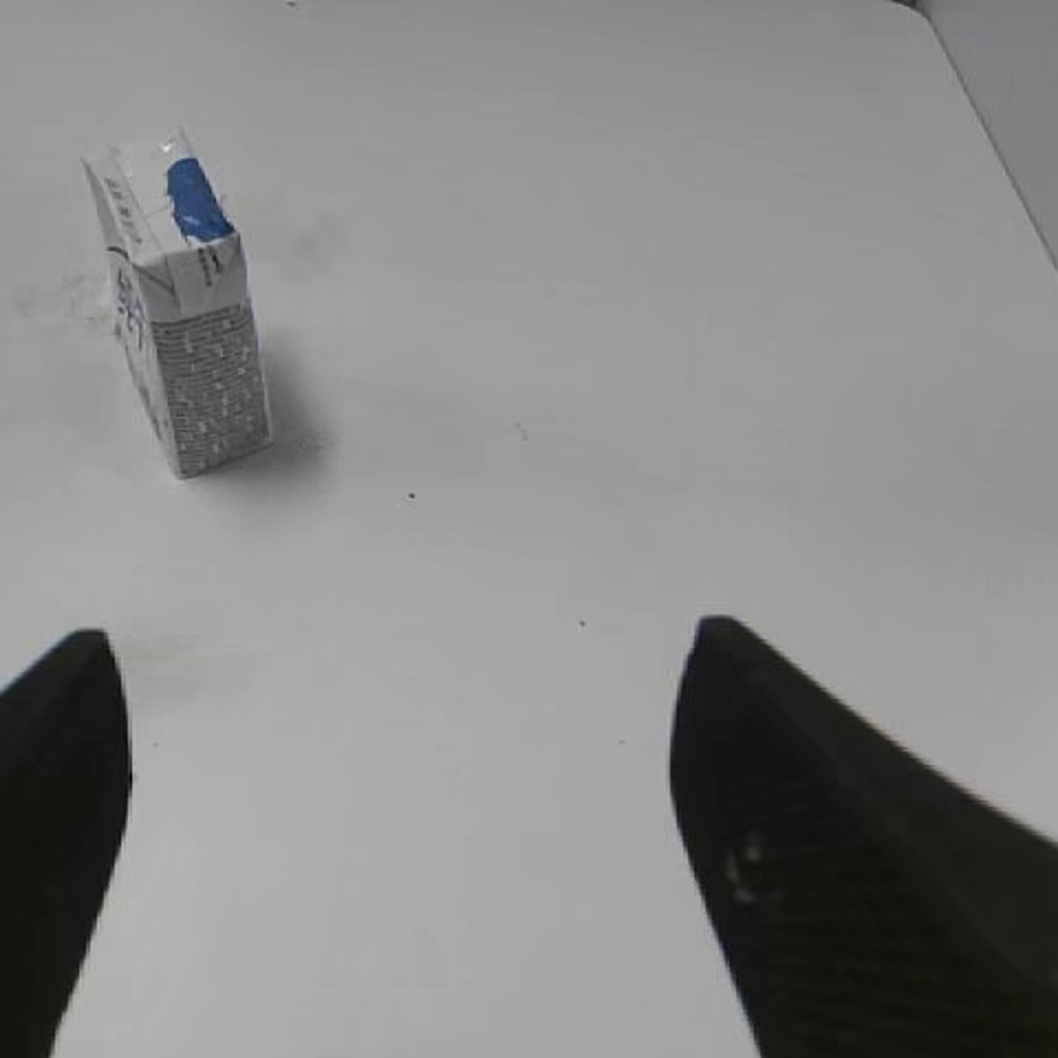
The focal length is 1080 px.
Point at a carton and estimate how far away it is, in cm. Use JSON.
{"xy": [177, 309], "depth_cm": 33.9}
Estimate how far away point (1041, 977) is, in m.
0.06
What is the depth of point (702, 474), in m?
0.41
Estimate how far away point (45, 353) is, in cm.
44.3
